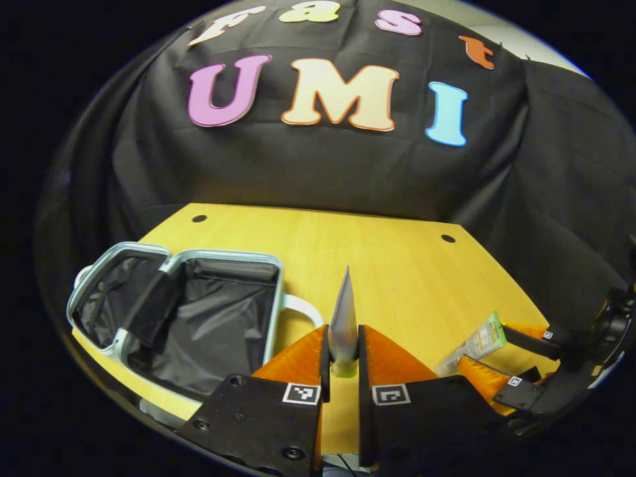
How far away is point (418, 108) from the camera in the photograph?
1.633 feet

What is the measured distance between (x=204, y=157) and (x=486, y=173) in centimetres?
103.1

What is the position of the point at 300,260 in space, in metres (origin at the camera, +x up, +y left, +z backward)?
(-0.056, 0.040, -0.471)

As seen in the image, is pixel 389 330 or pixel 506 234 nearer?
pixel 389 330

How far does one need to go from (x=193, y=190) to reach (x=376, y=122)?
26.91 inches

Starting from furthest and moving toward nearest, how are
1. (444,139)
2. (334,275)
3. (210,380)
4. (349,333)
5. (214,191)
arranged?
(214,191) > (444,139) > (334,275) > (210,380) > (349,333)

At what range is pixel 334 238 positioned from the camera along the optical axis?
56.5cm

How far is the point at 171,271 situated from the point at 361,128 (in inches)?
25.09

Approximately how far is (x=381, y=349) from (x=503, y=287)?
54.7cm

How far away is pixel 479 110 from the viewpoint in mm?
457

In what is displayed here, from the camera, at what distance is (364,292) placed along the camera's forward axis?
1.270 ft

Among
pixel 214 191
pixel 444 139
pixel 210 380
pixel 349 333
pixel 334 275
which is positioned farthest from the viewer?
pixel 214 191

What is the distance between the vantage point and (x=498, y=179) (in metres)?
0.579

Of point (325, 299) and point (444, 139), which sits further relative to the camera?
point (444, 139)

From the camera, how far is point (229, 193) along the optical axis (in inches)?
27.12

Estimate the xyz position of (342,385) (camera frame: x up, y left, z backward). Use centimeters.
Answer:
(-22.1, -2.3, -21.7)

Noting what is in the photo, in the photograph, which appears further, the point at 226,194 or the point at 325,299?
the point at 226,194

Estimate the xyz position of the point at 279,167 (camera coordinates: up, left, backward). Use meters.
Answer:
(0.253, 0.126, -0.629)

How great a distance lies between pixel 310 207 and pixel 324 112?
359 mm

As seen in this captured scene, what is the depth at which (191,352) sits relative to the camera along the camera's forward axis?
23.6 centimetres

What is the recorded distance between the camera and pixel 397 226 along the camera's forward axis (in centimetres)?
65.9

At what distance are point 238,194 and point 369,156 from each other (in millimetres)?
458

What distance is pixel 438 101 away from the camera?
469 millimetres
